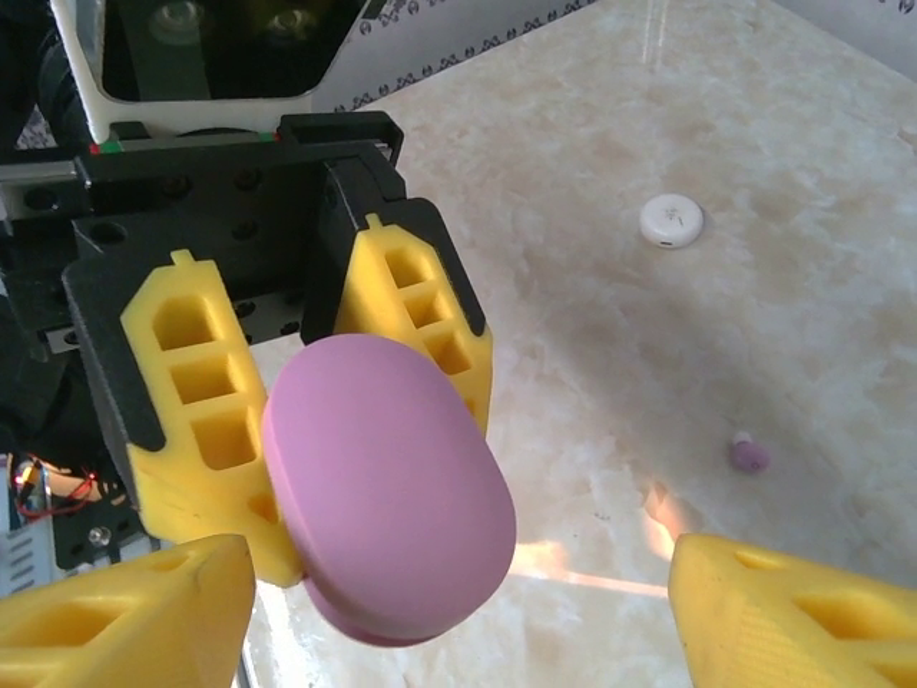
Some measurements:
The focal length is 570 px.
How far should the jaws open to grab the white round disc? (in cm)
4.8 cm
